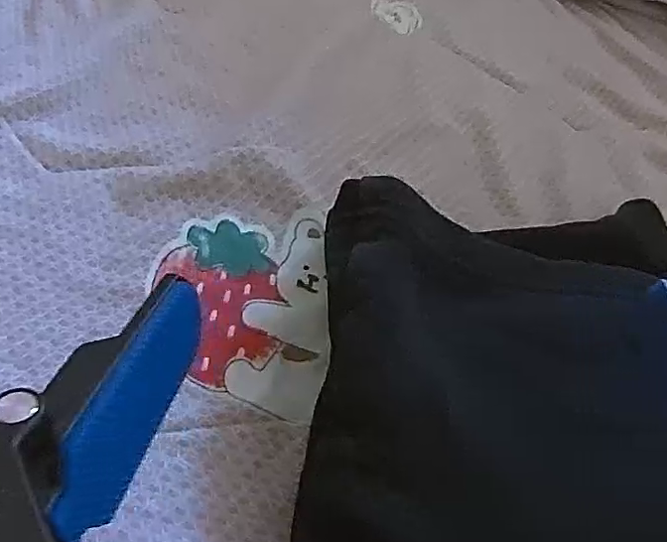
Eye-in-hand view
1. The spot at (182, 465): more than 430 mm from the lens or not? Yes or no?
No
2. Of the strawberry-print bedspread located at (24, 107) and the spot at (136, 495), which has the smaller depth?
spot at (136, 495)
3. Is the spot at (505, 85) nearer the camera than the spot at (422, 270), or is it the reverse?
spot at (422, 270)
4. Next: the spot at (618, 264) or the spot at (456, 100), which is closer to the camera?
spot at (618, 264)
5. Estimate the camera's range to the spot at (121, 469). [millimeters] Digits only.
84
